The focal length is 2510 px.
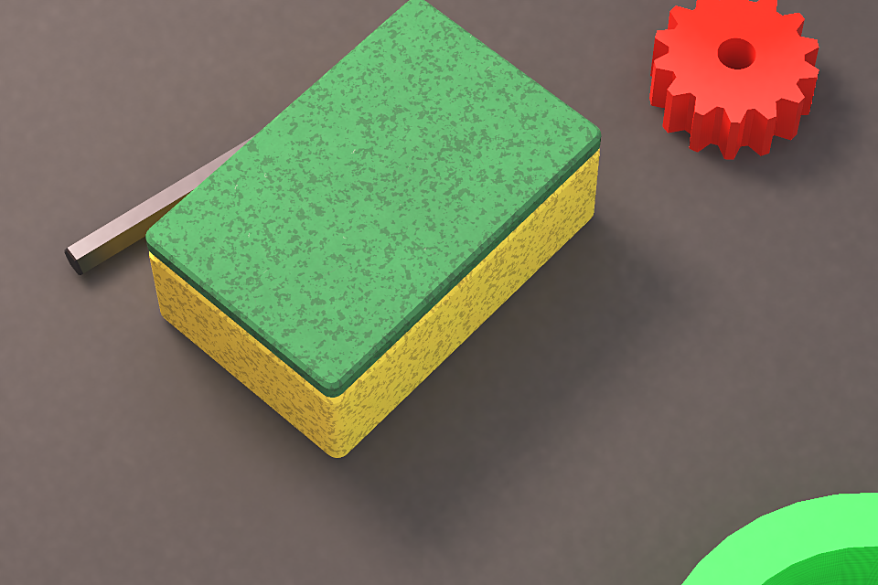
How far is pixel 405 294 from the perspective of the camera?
56.0 cm

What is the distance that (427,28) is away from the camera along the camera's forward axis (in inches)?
23.50

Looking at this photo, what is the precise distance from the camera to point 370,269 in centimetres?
56.3

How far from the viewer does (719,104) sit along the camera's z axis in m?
0.610

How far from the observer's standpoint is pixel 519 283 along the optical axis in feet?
1.966

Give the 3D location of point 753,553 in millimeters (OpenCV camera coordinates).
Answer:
(68, 56, 542)

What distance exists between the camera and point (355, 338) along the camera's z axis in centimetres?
55.4

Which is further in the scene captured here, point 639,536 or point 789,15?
point 789,15

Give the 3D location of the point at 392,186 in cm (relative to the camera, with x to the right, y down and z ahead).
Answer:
(-1.1, -2.4, 57.4)

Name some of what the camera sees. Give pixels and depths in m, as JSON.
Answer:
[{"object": "gear", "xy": [733, 74], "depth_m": 0.615}]

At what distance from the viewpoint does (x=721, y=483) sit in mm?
577

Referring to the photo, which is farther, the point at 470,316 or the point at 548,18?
the point at 548,18

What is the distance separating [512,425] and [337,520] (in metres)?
0.047

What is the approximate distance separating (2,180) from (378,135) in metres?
0.102

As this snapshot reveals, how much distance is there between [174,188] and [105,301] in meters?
0.032

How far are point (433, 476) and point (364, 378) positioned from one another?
1.35 inches

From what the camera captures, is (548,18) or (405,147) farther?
(548,18)

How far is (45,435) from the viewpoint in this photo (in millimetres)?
584
